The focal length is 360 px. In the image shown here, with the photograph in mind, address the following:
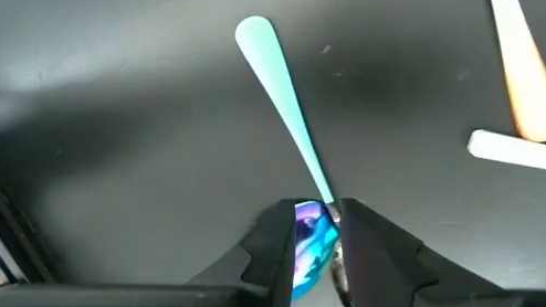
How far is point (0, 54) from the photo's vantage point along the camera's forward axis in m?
0.190

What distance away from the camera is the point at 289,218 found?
8.9 centimetres

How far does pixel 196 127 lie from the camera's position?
18.6 cm

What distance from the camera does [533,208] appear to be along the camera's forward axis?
17.3cm

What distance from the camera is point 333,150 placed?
0.586 feet

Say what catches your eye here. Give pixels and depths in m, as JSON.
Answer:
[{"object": "bowl", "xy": [311, 232], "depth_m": 0.190}, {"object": "orange-handled spoon", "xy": [524, 70], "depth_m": 0.149}, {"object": "teal handle", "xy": [279, 87], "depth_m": 0.171}]

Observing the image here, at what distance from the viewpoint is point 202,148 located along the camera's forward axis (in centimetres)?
19.0

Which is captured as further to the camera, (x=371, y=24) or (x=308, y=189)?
(x=308, y=189)

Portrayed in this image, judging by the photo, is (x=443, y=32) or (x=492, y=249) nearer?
(x=443, y=32)

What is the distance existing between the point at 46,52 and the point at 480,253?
24.9 centimetres

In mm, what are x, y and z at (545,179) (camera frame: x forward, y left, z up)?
(167, -131, -12)

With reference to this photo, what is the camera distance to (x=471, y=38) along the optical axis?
0.492 feet

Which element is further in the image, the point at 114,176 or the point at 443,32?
the point at 114,176

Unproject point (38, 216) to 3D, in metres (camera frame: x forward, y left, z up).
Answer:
(0.226, 0.147, -0.040)

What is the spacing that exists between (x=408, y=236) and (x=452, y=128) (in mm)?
107

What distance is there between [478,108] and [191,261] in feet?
0.581

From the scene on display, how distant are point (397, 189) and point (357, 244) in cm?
10.5

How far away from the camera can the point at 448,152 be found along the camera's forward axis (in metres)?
0.170
